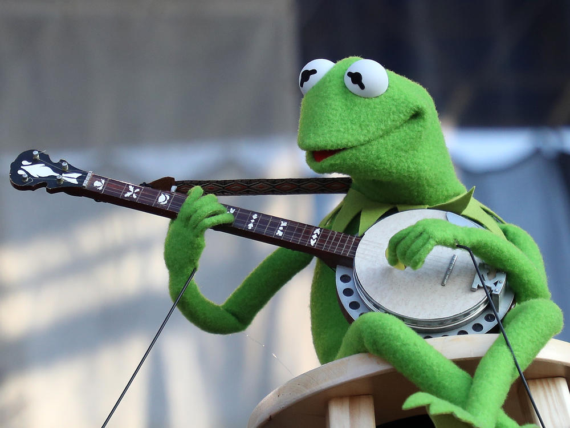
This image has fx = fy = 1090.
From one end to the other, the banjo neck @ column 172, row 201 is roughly 0.350 meters.
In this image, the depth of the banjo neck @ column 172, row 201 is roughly 1.083 meters.
